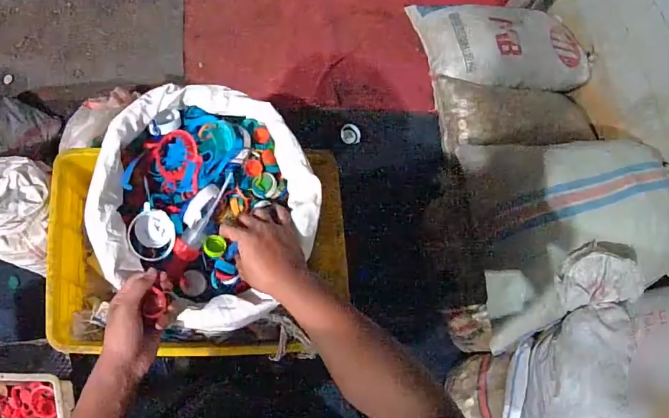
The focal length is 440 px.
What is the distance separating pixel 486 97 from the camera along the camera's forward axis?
1.54m

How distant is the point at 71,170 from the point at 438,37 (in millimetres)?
1429

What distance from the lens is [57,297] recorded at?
75.2cm

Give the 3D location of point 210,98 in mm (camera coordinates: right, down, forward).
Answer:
(-192, -173, 660)

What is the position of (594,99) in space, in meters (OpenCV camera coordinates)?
(1.153, -0.438, 1.640)

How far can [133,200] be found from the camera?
0.62 metres

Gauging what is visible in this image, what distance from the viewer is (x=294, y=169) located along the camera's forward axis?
675 mm

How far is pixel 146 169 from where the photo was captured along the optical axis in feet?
2.06

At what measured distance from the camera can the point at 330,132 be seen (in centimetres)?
162.5

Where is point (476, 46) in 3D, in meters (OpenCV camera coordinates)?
(0.581, -0.617, 1.599)

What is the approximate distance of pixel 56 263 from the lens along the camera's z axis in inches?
30.24

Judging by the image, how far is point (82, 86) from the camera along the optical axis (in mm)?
1396

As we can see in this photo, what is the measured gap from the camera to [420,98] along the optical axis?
5.558 ft
